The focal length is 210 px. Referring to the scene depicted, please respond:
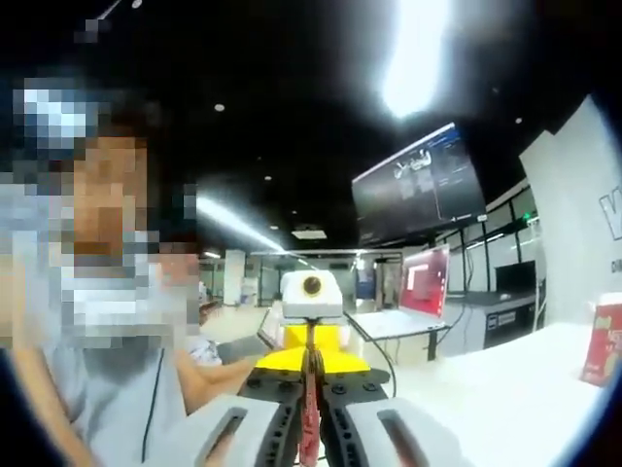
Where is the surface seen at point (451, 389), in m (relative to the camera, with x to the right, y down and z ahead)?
(0.322, 0.317, 0.314)

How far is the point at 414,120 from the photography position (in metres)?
1.689

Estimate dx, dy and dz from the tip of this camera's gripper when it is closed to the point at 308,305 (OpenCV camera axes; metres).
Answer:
(-0.016, 0.012, 0.127)

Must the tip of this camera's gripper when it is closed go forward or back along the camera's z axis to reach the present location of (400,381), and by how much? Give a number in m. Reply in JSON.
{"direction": "forward", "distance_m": 0.290}

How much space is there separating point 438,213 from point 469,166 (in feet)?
0.628

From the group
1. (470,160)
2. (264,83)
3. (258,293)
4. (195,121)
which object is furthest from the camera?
(258,293)

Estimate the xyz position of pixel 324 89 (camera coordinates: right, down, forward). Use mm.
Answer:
(113, -1559, 1504)

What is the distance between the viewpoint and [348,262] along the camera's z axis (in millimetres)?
5598

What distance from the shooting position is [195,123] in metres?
1.807

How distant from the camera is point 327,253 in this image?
5407 millimetres

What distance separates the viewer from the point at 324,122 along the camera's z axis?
1945 mm

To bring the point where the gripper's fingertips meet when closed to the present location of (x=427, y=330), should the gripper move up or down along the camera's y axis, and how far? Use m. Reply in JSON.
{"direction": "down", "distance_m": 0.168}

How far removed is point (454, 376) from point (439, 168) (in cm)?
63.0

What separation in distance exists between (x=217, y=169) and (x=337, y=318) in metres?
3.214

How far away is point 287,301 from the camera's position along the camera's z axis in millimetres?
259

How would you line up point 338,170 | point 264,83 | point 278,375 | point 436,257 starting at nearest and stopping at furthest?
point 278,375
point 436,257
point 264,83
point 338,170

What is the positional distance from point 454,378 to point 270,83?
2.345 meters

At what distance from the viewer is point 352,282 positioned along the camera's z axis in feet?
18.196

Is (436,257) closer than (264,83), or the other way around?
(436,257)

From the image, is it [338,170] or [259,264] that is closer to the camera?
[338,170]

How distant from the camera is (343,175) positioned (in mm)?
2899

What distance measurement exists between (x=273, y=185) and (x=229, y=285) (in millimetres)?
2890

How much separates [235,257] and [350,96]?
4.419m

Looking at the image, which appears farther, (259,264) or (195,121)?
(259,264)

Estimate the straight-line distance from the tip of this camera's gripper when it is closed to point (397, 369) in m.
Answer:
0.530

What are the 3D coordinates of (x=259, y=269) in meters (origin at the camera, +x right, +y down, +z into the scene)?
(-1.335, 0.411, 5.049)

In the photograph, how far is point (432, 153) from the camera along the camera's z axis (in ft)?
1.837
